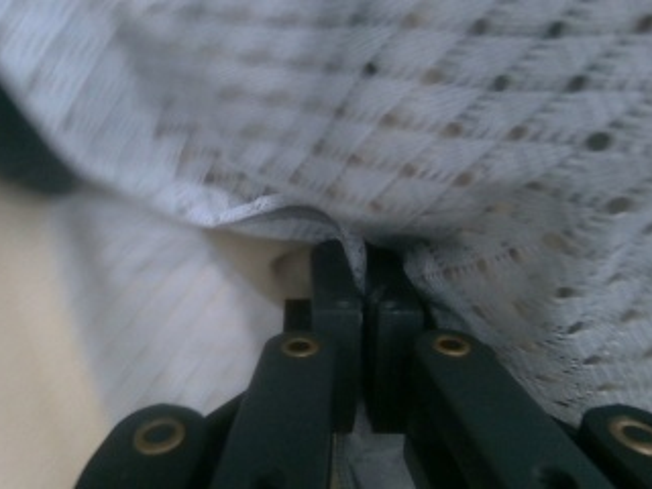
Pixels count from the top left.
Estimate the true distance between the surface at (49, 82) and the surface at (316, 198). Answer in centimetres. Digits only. 6.1
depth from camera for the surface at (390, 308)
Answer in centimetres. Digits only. 7.6
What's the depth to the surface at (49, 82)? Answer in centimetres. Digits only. 9.0
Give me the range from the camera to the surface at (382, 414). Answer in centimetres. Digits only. 8.0
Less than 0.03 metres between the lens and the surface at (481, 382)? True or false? false
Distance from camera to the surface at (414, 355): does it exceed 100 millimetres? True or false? false
